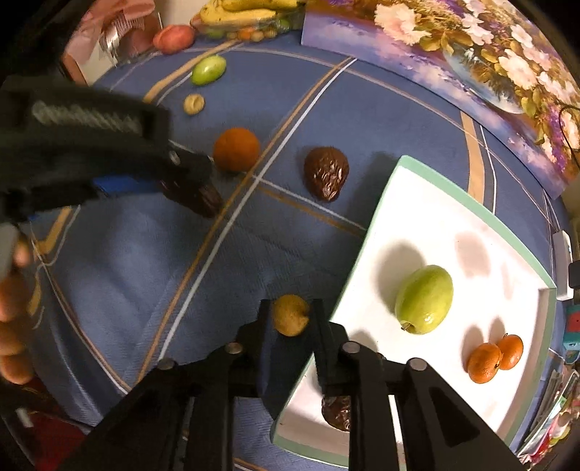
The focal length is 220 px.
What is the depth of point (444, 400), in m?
0.045
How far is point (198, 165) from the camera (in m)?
0.116
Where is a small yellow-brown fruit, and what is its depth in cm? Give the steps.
Pixel: (290, 315)
Edges: (290, 294), (290, 337)
Size in pixels = 337 − 294 = 43 px
Real size ≈ 2.5 cm
Depth = focal length × real size / size in pixels = 220 × 2.5 / 43 = 12.8 cm
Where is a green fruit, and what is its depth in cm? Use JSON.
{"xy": [424, 299], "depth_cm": 11.1}
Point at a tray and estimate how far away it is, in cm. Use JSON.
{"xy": [453, 203], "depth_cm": 15.6}
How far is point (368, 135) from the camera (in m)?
0.186
